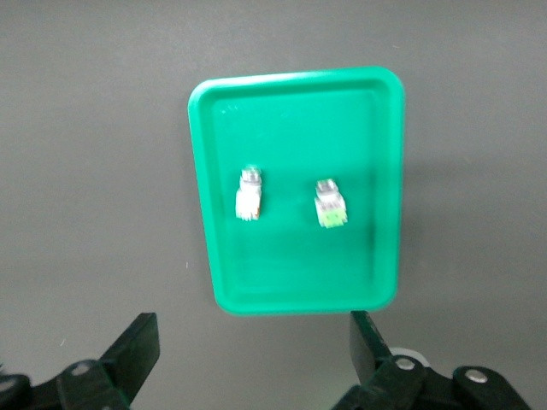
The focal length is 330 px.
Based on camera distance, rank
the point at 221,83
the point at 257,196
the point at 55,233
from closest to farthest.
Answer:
the point at 221,83 < the point at 257,196 < the point at 55,233

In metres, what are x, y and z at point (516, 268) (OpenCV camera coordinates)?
(0.356, 0.089, 0.486)

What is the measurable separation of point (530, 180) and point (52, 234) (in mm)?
697

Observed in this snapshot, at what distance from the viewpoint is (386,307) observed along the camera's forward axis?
516 mm

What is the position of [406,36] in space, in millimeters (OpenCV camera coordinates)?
(159, -211, 401)

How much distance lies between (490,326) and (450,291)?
9.4 centimetres

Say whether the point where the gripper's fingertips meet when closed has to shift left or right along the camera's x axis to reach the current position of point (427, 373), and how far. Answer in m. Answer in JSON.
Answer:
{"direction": "right", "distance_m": 0.058}

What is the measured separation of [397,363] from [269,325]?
455 mm

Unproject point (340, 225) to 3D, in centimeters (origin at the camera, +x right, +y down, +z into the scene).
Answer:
(9.3, 2.4, 47.8)

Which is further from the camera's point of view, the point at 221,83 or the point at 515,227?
the point at 515,227

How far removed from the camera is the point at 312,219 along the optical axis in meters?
0.477

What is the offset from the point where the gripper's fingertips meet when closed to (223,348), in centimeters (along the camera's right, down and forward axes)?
(-7.8, 17.2, 38.9)

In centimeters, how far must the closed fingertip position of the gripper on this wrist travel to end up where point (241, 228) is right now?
32.6

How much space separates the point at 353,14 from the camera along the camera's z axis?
0.397 metres

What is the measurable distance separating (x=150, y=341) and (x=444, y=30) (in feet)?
1.489

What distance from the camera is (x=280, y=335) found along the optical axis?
540 millimetres

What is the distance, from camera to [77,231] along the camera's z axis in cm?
50.2

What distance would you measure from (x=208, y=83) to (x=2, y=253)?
1.410 ft

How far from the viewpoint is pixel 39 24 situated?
41.7 centimetres

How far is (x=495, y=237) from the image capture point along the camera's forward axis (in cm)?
47.3

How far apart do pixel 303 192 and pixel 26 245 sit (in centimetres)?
44.0

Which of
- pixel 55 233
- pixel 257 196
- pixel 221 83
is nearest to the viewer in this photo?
pixel 221 83

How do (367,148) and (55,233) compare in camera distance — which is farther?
(55,233)

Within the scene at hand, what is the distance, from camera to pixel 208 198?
0.447 metres

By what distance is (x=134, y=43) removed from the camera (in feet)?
1.370

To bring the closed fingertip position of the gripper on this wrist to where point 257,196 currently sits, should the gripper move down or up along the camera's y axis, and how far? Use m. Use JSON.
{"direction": "up", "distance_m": 0.079}

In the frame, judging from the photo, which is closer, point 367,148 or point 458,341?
point 367,148
